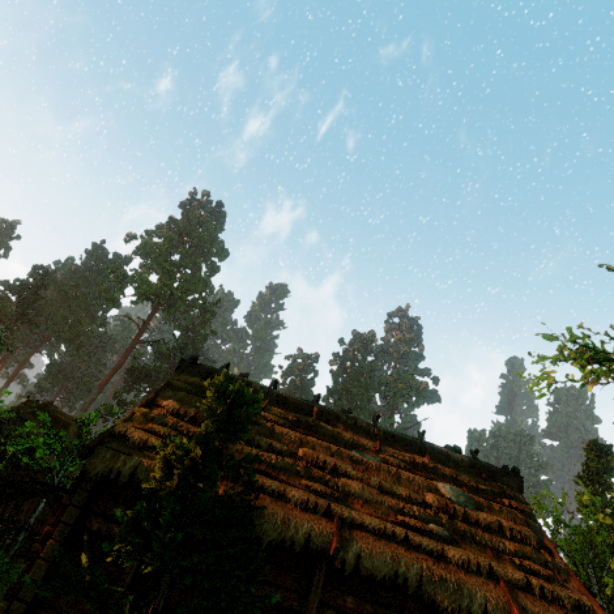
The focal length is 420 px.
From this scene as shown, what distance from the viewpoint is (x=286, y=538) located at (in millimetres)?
9470

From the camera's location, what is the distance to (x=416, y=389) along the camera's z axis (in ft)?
241

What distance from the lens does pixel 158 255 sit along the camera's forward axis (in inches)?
2703

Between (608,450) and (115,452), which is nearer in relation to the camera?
(115,452)

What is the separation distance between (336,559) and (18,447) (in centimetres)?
1086

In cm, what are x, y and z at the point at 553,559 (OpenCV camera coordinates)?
(637, 659, 1125)

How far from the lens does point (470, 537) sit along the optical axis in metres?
11.2

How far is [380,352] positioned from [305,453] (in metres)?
69.7

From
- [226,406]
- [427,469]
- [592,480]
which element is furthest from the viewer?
[592,480]

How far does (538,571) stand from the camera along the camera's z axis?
35.6 ft

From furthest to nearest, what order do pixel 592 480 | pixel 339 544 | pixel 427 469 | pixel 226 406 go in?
pixel 592 480 > pixel 427 469 > pixel 339 544 > pixel 226 406

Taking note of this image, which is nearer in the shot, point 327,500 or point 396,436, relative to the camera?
point 327,500

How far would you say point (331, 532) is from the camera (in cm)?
967

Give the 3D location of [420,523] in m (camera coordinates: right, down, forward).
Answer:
(2.81, 5.45, 10.71)

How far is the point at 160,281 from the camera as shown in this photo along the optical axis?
6083 centimetres

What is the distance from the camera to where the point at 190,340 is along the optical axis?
71434 millimetres

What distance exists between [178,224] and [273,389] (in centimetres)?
6063

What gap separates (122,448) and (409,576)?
24.0 feet

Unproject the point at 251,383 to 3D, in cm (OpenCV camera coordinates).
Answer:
(-207, 281, 1526)

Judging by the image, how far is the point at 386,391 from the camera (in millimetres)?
76302

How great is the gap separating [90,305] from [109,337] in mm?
7110

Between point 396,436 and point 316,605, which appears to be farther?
point 396,436

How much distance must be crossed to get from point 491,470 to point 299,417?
6.89 m
